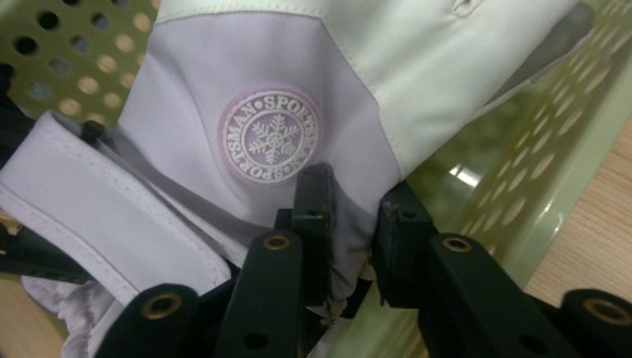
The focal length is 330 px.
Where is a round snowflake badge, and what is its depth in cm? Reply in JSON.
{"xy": [270, 136], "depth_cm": 8.8}
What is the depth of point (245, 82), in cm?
8.5
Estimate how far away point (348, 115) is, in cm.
8.8
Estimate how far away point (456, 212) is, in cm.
14.8
